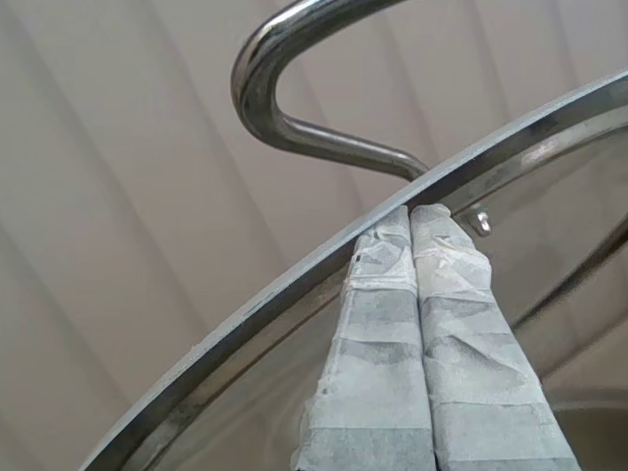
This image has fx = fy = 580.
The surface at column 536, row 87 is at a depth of 17 in.
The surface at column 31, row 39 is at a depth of 13 in.
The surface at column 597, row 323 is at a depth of 20 in.
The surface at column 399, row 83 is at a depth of 16 in.
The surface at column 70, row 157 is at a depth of 14 in.
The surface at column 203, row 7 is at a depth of 14 in.
